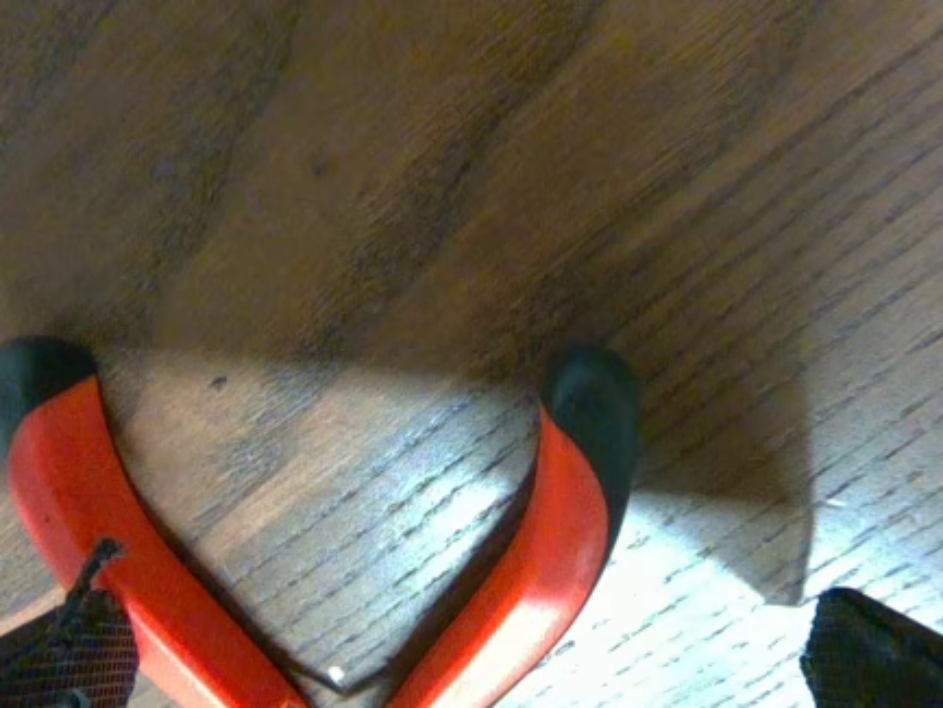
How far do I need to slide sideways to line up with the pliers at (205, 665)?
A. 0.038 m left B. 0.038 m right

A

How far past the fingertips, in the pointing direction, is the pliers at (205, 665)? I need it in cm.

0.6 cm

